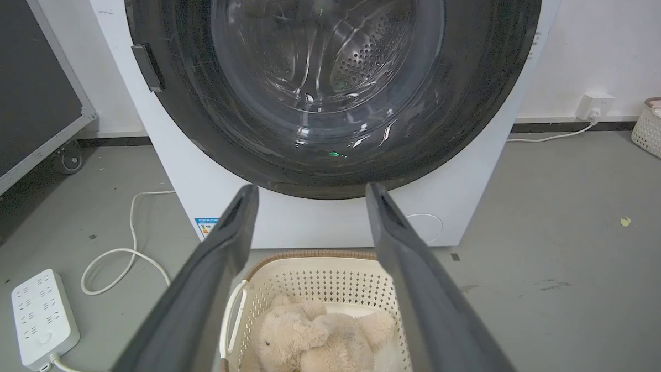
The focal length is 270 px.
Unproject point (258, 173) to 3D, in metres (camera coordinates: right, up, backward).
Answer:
(-0.120, 0.021, -0.439)

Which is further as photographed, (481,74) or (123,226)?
(123,226)

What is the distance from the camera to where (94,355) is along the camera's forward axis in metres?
0.497

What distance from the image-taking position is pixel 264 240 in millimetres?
620

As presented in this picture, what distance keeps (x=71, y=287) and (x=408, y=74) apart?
2.866 feet

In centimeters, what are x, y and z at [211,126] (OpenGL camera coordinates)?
(-17.8, 8.9, -38.9)

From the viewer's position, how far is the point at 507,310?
55.9cm

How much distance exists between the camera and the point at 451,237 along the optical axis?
62.1cm

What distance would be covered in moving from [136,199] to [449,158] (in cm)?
90.7

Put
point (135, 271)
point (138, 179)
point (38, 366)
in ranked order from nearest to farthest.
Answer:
point (38, 366) → point (135, 271) → point (138, 179)

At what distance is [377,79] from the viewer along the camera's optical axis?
0.421 meters

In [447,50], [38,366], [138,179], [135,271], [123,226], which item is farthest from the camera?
[138,179]

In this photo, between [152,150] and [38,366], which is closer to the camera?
[38,366]

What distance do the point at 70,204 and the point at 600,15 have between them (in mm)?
1780

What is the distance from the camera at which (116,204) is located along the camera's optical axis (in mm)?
816

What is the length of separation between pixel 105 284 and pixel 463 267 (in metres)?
0.844

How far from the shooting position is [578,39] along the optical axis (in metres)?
0.827

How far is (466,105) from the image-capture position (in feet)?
1.203

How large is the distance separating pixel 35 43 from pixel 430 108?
1.168 meters

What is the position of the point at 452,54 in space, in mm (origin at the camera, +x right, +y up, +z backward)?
(158, 171, -346)

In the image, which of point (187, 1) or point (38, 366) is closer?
point (187, 1)

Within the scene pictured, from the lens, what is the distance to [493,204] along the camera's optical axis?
77.9 centimetres

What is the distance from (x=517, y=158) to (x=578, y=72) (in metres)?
0.359
